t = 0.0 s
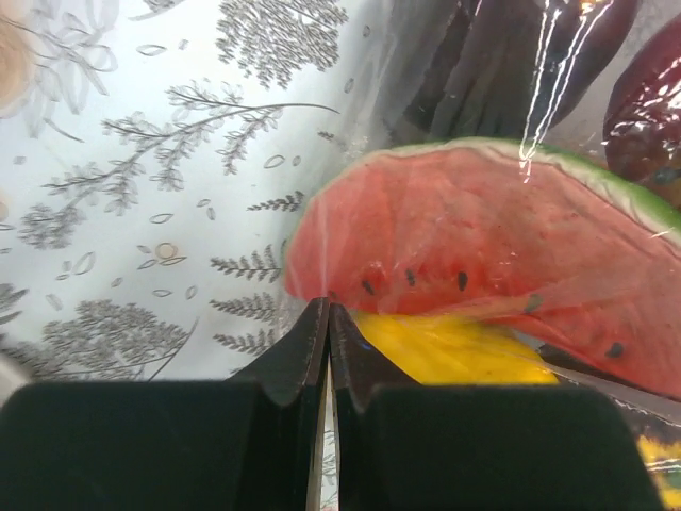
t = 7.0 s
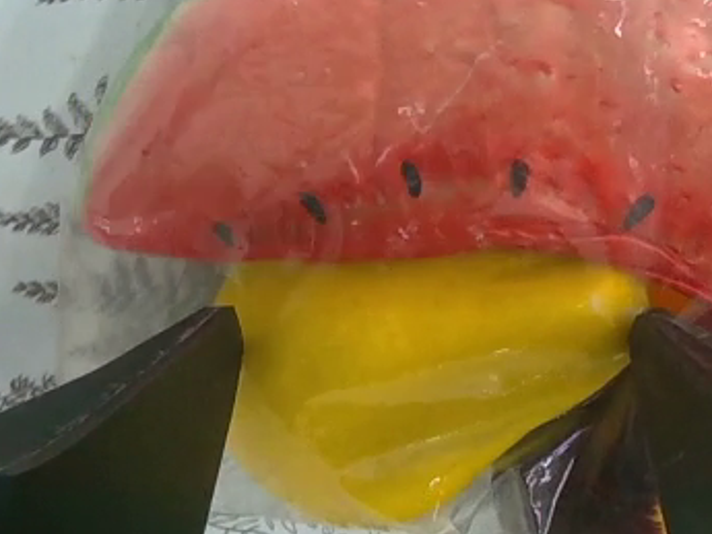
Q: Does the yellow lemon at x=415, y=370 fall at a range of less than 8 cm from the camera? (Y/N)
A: N
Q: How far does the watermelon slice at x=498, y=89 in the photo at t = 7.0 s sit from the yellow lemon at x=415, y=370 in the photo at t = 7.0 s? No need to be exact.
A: 5 cm
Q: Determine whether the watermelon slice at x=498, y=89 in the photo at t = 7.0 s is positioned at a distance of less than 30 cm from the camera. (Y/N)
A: Y
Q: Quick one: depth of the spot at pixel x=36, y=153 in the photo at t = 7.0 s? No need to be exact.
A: 17 cm
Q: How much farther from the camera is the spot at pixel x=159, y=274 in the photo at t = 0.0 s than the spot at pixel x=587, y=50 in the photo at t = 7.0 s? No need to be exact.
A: 6 cm
